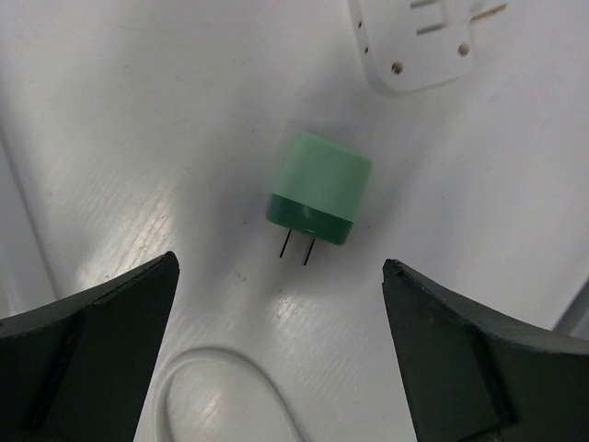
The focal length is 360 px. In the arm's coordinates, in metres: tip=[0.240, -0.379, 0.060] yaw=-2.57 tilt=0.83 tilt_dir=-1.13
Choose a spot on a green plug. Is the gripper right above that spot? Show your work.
Green plug: at (316, 200)
Where the gripper would land: (270, 251)
Error right in the image ~ 0.019 m
Error up in the image ~ 0.027 m
Image right, in the arm's axes = (cos(yaw), sin(yaw)) = (cos(-2.57), sin(-2.57)) = (-0.841, -0.541)
Image up, in the arm's axes = (-sin(yaw), cos(yaw)) = (0.541, -0.841)
Move = error right * image right + error up * image up = 0.019 * (-0.841, -0.541) + 0.027 * (0.541, -0.841) = (-0.001, -0.033) m
Goal = tip + move = (0.240, -0.379) + (-0.001, -0.033) = (0.239, -0.412) m
Distance to move = sqrt((-0.001)**2 + (-0.033)**2) = 0.033 m
Lined up (within 0.02 m)? 0.033 >= 0.02, so no
